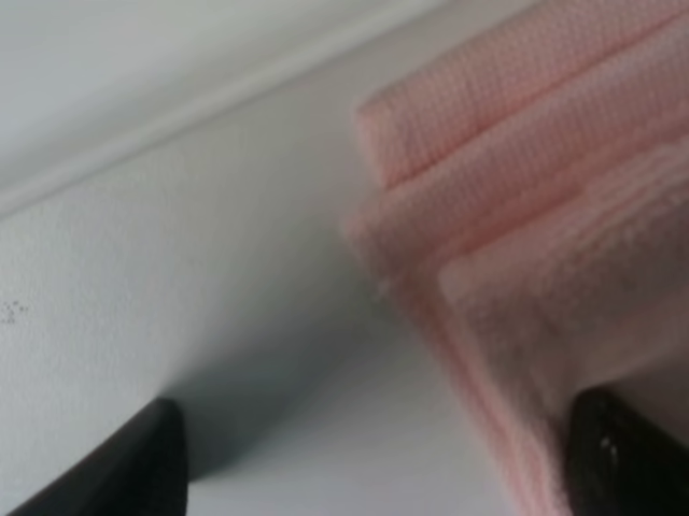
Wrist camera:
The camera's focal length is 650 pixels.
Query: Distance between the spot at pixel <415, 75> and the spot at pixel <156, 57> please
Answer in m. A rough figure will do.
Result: 0.04 m
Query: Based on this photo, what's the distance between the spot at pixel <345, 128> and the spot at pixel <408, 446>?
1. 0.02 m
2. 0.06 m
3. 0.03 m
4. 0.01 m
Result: 2
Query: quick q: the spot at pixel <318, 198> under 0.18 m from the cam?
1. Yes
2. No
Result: 1
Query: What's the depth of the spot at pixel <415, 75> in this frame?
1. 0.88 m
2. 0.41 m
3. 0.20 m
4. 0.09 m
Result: 4
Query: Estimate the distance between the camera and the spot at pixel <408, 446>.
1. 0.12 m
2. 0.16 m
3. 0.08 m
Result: 1
